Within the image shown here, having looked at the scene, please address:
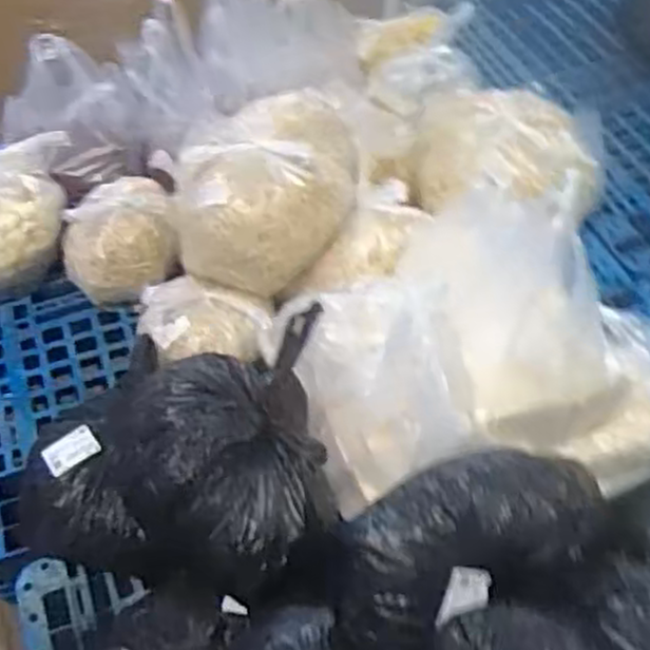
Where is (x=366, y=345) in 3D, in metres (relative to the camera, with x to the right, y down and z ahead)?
(0.060, 0.030, 1.192)

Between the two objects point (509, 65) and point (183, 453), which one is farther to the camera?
point (509, 65)

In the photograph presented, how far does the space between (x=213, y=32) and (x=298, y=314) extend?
0.870 metres

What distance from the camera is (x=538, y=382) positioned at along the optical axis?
1029 millimetres

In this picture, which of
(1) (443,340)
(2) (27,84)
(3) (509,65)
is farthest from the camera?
(3) (509,65)

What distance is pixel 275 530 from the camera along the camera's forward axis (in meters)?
0.977

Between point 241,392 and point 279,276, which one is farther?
point 279,276

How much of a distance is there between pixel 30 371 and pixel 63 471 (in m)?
0.338

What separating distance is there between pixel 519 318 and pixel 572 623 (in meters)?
0.366

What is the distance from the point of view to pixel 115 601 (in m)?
1.150

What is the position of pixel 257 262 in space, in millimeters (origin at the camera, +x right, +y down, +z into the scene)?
(-108, -101, 1323)

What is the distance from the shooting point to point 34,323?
4.846 feet

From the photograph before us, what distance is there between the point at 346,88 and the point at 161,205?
1.345ft

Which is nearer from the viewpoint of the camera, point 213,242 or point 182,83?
point 213,242

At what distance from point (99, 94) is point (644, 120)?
1.148 meters

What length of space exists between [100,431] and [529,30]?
56.08 inches

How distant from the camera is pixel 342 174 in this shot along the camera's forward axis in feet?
4.313

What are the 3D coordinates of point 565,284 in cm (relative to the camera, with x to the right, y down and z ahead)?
(28.7, -4.8, 98.5)

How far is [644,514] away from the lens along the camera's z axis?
987 mm

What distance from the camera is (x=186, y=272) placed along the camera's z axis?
138.2 cm

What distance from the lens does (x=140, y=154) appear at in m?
1.601

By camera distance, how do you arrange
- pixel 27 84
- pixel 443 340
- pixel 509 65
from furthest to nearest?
pixel 509 65 > pixel 27 84 > pixel 443 340

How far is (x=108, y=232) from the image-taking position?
1.437 meters
